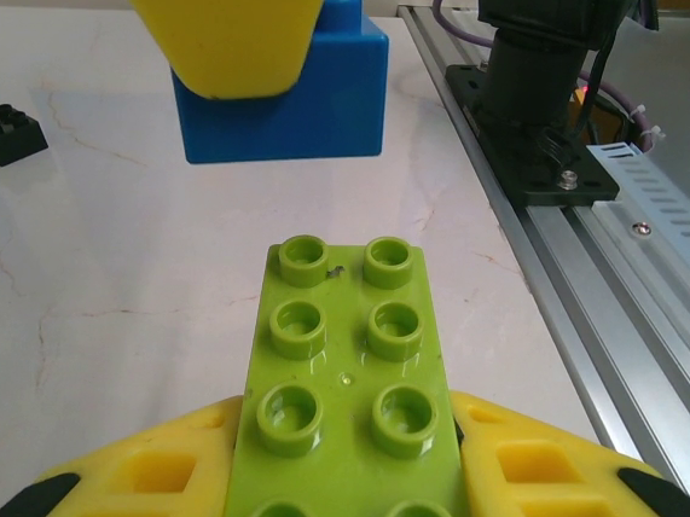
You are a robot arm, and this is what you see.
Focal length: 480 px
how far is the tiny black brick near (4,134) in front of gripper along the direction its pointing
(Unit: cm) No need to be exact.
Along where the gripper points, the separation between its tips and the tiny black brick near (4,134) is 22 cm.
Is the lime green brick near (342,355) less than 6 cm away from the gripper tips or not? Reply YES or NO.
YES
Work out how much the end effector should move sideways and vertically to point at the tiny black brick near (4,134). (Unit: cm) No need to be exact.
For a straight-on approach to the tiny black brick near (4,134), shift the end effector 21 cm left and 1 cm up.
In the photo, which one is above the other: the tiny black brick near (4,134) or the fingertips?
The tiny black brick near (4,134) appears above the fingertips in the photo.
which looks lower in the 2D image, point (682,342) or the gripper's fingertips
The gripper's fingertips are lower in the 2D image.
